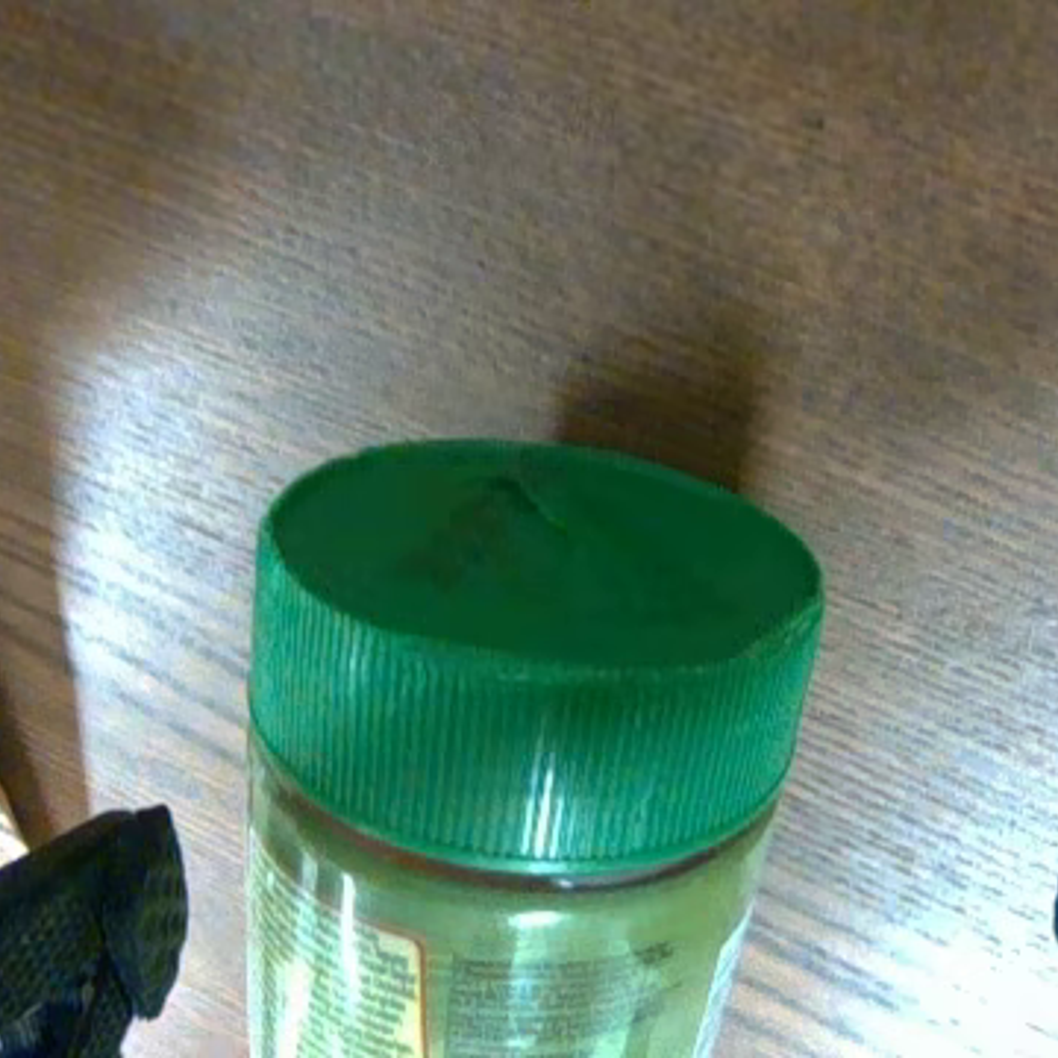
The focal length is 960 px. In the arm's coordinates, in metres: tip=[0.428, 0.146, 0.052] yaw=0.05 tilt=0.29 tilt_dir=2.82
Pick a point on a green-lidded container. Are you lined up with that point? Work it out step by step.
Green-lidded container: at (539, 606)
Going straight down, the gripper lands at: (603, 877)
Offset right in the picture ~ -0.008 m
Offset up in the picture ~ 0.026 m
Picture right, in the arm's axes = (cos(yaw), sin(yaw)) = (cos(0.05), sin(0.05)) = (0.999, 0.050)
Picture up, in the arm's axes = (-sin(yaw), cos(yaw)) = (-0.050, 0.999)
Move = offset right * picture right + offset up * picture up = -0.008 * (0.999, 0.050) + 0.026 * (-0.050, 0.999) = (-0.009, 0.026) m
Goal = tip + move = (0.428, 0.146) + (-0.009, 0.026) = (0.419, 0.172) m
Length of the move = sqrt((-0.009)**2 + 0.026**2) = 0.028 m
Lined up (within 0.02 m)? 0.028 >= 0.02, so no
